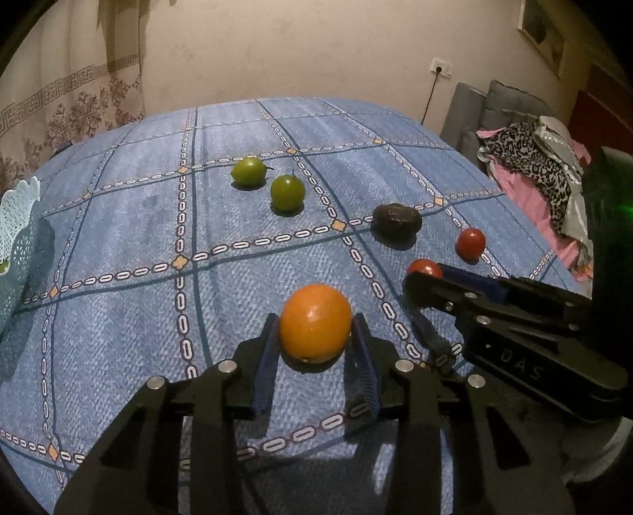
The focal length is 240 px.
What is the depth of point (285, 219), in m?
0.19
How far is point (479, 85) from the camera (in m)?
1.02
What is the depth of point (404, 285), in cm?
15.0
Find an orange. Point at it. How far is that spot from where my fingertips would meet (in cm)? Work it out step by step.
Where the fingertips would meet: at (314, 323), depth ≈ 13.1 cm
Orange: at (315, 322), depth ≈ 10.9 cm
Forward = object depth − fingertip depth = 10.9 − 13.1 = -2.2 cm
Right of the fingertips ≈ 0.1 cm
Down from the fingertips ≈ -0.6 cm
Distance = √(forward² + right² + down²) = √((-2.2)² + 0.1² + (-0.6)²) = 2.3 cm
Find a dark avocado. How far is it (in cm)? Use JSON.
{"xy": [397, 220], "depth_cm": 17.6}
